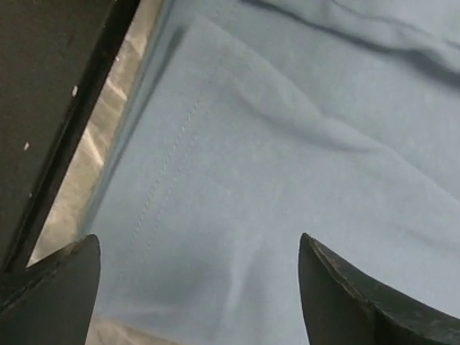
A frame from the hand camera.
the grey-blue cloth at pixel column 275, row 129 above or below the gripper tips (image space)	above
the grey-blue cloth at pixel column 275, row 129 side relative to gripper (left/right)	right
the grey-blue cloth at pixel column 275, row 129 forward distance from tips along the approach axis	6.0 centimetres
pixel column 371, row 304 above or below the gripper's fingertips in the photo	below
